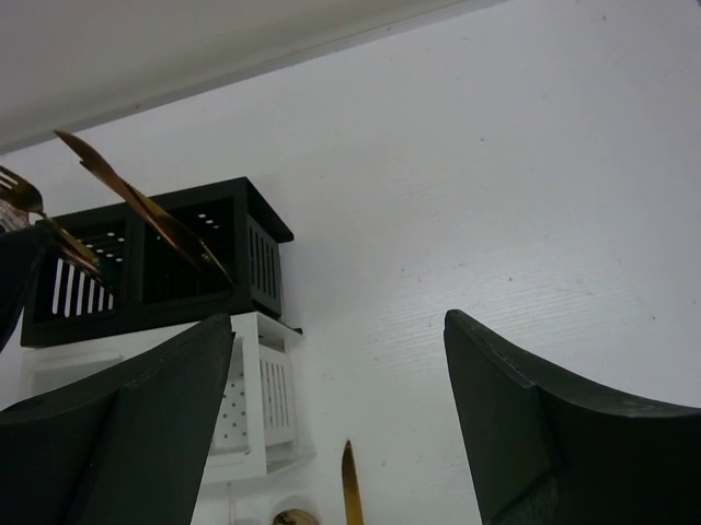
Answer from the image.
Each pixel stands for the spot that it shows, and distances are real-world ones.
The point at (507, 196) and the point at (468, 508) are 0.287 m apart.
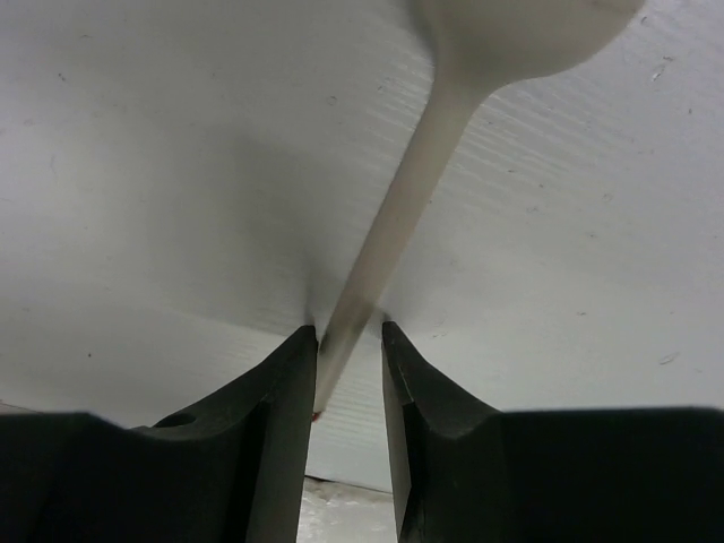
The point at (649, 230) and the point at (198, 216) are 0.130 m apart.
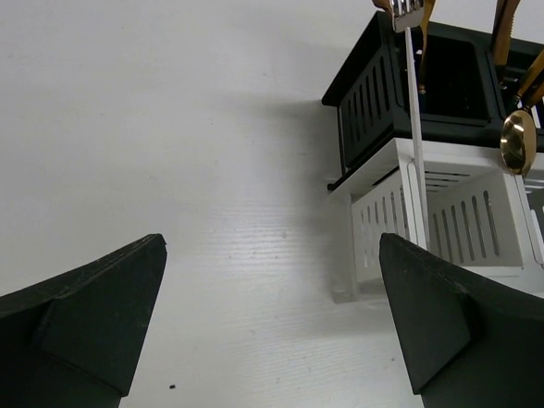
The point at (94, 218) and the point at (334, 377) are 0.249 m apart.
